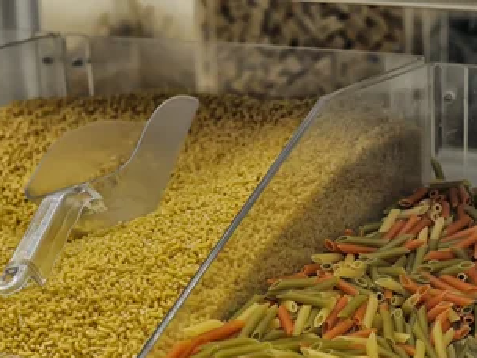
What's the real length of the scoop handle located at <44, 239>, longest dimension?
A) 0.06 meters
B) 0.11 meters
Answer: B
I need the width of the scoop handle located at <44, 239>.
A) 0.01 meters
B) 0.02 meters
C) 0.03 meters
Answer: C
In this picture, how far from the camera is the scoop handle located at <44, 239>?
A) 5.20 meters
B) 0.77 meters
C) 2.75 meters
D) 1.45 meters
Answer: D
